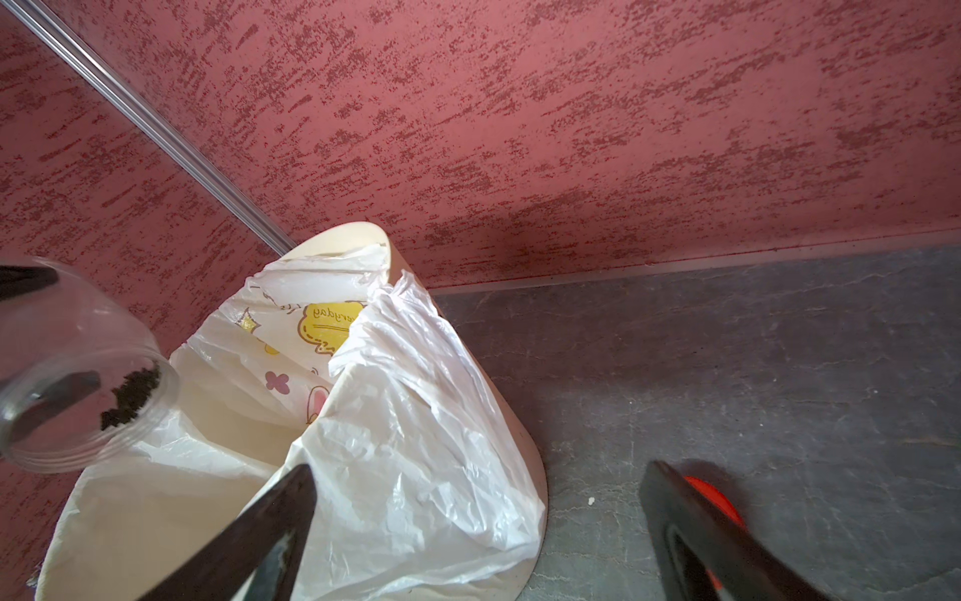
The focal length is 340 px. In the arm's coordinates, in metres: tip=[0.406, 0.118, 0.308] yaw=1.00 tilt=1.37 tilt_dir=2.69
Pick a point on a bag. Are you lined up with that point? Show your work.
Bag: at (428, 512)
Where the gripper would land if lowered straight down: below the picture
Gap right in the picture ≈ -0.058 m
Gap up in the picture ≈ 0.021 m
Picture right, in the arm's axes = (cos(yaw), sin(yaw)) = (cos(1.00), sin(1.00)) = (0.540, 0.841)
Picture up, in the arm's axes = (-sin(yaw), cos(yaw)) = (-0.841, 0.540)
Move = gap right × picture right + gap up × picture up = -0.058 × (0.540, 0.841) + 0.021 × (-0.841, 0.540) = (-0.049, -0.037) m
New position = tip + move = (0.406, 0.118) + (-0.049, -0.037) = (0.357, 0.081) m
Distance to move = √((-0.049)² + (-0.037)²) = 0.061 m
Lined up (within 0.02 m)? 0.061 ≥ 0.02, so no
